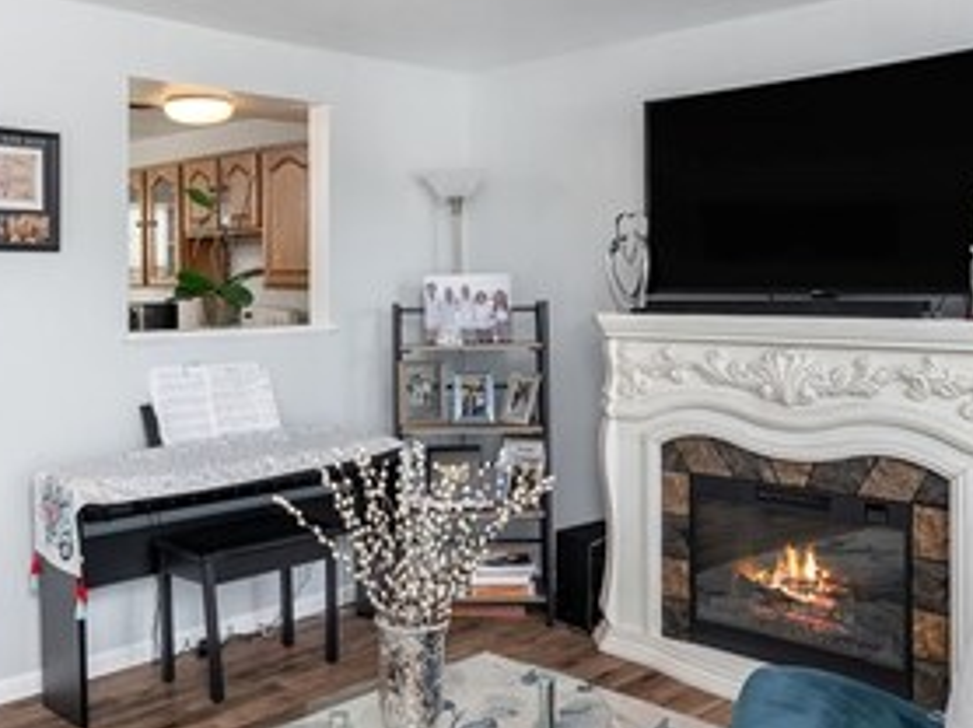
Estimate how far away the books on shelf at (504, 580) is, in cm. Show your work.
Endpoints: (469, 580), (541, 580)
Real size ~ 30.0 cm
Apparent size = 541 - 469 = 72 px
Focal length ~ 1100 px
Depth = focal length * real size / apparent size = 1100 * 30.0 / 72 = 458.3 cm
